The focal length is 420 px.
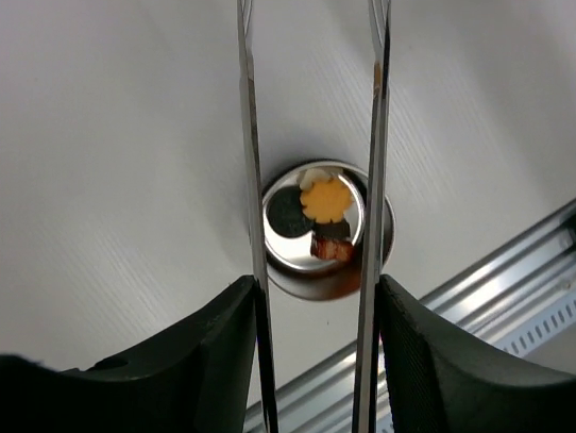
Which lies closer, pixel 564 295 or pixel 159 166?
pixel 159 166

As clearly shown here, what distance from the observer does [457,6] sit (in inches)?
14.62

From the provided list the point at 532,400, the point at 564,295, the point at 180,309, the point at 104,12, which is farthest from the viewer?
the point at 564,295

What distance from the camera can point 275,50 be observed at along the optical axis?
360 mm

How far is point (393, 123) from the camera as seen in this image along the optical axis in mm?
385

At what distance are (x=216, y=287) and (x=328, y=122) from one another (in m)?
0.185

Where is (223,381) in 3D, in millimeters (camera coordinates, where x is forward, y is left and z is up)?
(96, 15, -38)

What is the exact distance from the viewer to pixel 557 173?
1.372 ft

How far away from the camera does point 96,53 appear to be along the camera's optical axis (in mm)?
343

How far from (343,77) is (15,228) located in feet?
1.020

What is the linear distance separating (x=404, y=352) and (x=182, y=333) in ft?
0.177

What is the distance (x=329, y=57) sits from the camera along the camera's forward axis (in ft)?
1.201

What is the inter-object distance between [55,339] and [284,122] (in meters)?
0.287

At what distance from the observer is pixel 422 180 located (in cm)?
40.0

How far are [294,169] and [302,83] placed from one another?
0.083m

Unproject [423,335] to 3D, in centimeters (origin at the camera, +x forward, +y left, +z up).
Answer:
(8.8, -3.0, -2.6)

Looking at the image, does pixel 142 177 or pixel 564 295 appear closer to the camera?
pixel 142 177

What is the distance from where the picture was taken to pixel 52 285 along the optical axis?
0.376 metres

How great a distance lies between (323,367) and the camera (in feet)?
1.396

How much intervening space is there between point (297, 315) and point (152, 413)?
0.362 meters

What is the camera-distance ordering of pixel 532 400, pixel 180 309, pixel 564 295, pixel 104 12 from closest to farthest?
1. pixel 532 400
2. pixel 104 12
3. pixel 180 309
4. pixel 564 295

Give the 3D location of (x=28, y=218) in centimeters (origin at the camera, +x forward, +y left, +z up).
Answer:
(36.2, 22.0, -0.2)

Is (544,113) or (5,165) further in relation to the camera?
(544,113)
